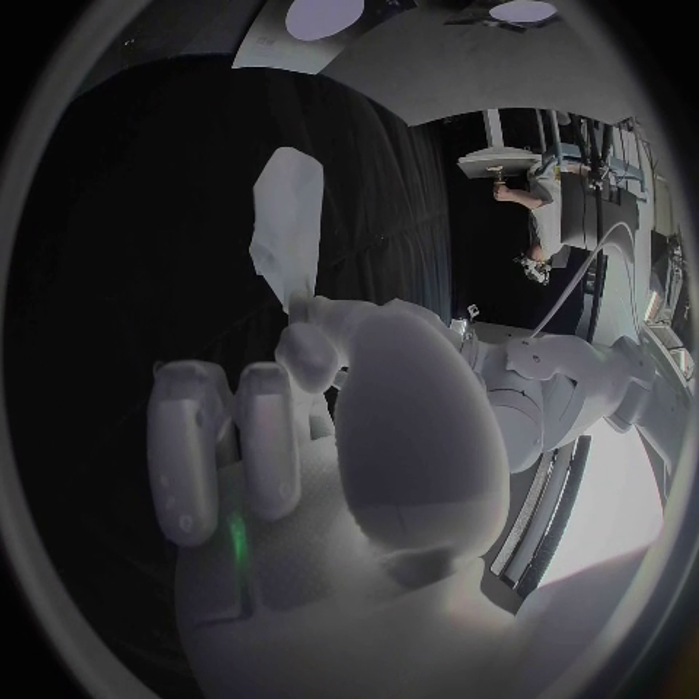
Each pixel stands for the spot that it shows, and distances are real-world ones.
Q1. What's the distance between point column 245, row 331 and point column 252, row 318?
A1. 3.5 cm

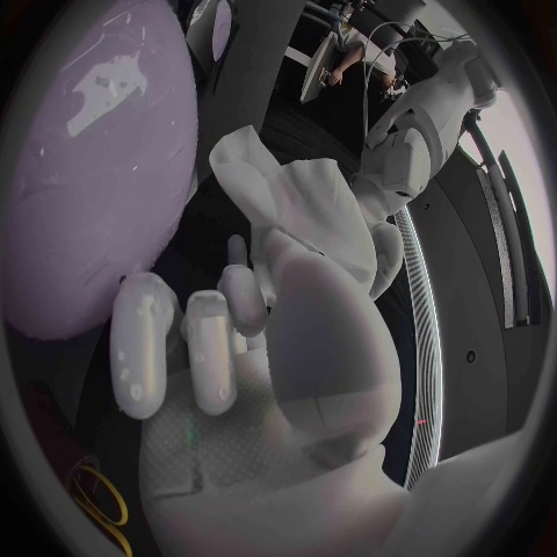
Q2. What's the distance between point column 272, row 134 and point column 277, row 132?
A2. 8.2 cm

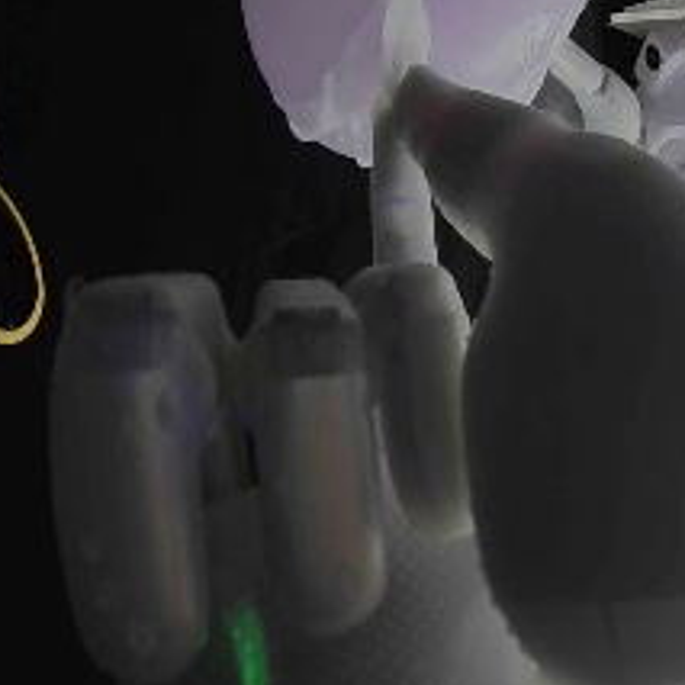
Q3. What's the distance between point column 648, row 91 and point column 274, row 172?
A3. 64.7 cm

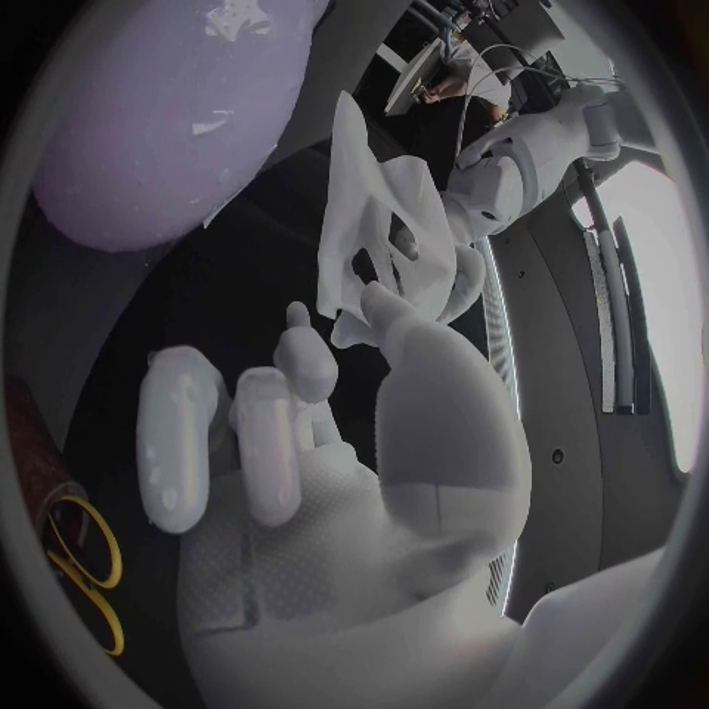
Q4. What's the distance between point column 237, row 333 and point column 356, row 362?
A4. 40.7 cm

